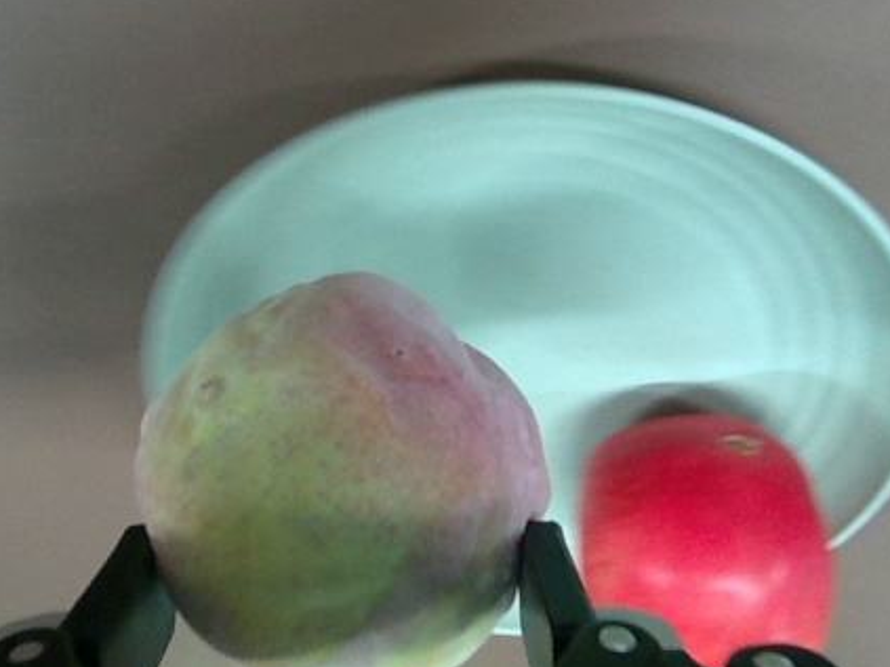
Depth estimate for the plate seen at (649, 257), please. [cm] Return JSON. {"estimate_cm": 23.0}
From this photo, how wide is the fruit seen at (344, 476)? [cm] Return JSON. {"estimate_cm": 7.4}
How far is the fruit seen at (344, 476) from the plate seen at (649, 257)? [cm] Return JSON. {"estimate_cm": 13.0}
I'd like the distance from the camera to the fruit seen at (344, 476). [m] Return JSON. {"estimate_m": 0.134}
